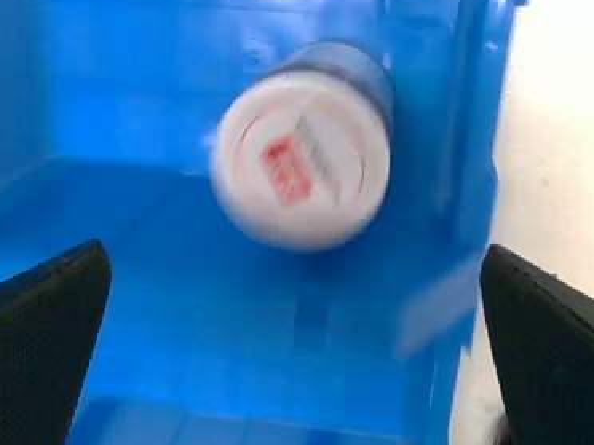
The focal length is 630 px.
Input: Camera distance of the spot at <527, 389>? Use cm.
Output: Approximately 11.6 centimeters.
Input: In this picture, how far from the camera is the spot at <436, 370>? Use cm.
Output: Looks like 28.8 centimeters.
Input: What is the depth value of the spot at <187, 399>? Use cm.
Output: Its depth is about 38.5 centimeters.
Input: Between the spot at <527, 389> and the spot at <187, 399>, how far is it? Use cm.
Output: About 30.0 centimeters, straight-line.
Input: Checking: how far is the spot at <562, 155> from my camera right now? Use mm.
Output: About 296 millimeters.
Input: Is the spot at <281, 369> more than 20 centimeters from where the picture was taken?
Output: Yes.
